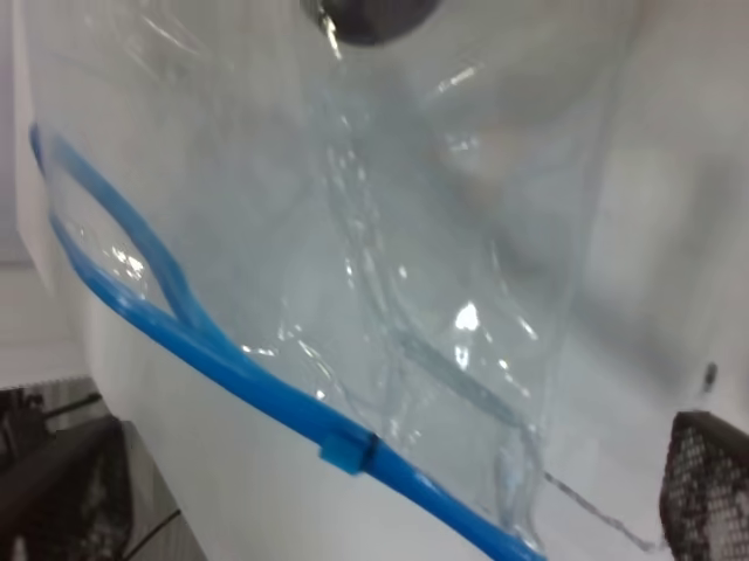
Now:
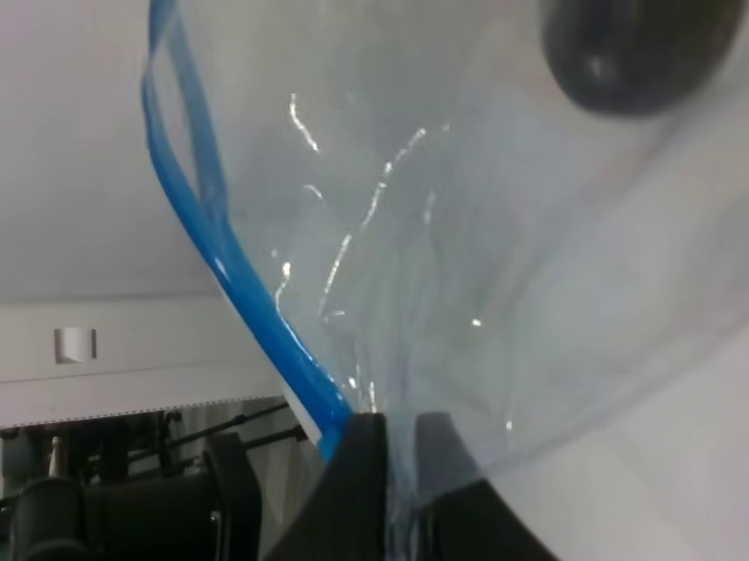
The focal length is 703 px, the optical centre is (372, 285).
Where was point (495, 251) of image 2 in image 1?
[252, 206]
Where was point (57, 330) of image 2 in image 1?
out of view
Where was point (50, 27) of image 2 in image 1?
out of view
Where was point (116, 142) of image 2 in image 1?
out of view
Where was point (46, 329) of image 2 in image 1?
out of view
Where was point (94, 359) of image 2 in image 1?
out of view
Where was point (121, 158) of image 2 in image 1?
out of view
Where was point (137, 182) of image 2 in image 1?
out of view
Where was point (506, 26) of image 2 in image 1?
out of view
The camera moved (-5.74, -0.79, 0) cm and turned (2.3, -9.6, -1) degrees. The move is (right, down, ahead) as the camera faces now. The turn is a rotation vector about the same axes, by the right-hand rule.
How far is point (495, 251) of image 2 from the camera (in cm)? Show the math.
In image 1: (252, 206)
Lens distortion: small
Without the rotation = (252, 206) rotated by (-2.3, 9.6, 1) degrees = (372, 234)
Shift in x = 372 - 495 = -123 px
Pixels from centre = 372 - 372 = 0 px
Depth = (focal length * move right - pixels from centre * move ahead) / shift = (703 * (-5.74) - 0 * 0) / (-123) = (-4035.22 - 0) / (-123) = -4035.22 / (-123) = 32.8 cm
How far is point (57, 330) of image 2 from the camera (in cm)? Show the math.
In image 1: out of view, so can't triangulate
Depth by eye ≈ 135.4 cm
